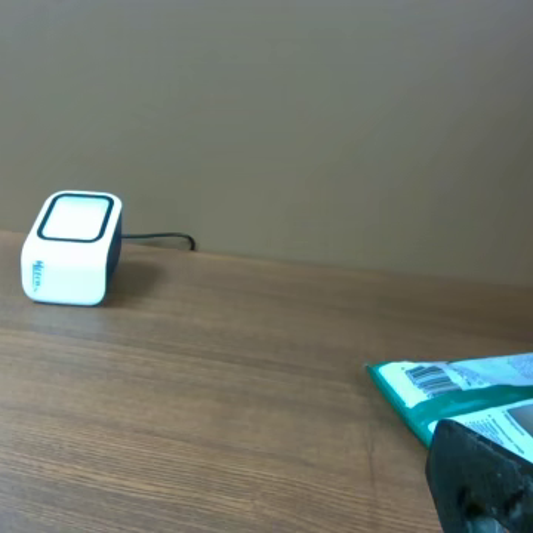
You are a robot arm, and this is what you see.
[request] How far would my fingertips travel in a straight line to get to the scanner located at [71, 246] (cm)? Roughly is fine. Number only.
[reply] 42
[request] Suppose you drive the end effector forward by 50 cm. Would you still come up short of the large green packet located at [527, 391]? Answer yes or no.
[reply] no
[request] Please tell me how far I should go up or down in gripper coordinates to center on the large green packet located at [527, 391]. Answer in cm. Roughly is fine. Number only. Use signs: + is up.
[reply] -18
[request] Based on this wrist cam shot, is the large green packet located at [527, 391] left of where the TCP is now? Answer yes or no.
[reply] no
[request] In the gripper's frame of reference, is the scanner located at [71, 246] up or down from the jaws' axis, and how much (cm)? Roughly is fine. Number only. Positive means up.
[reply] -12
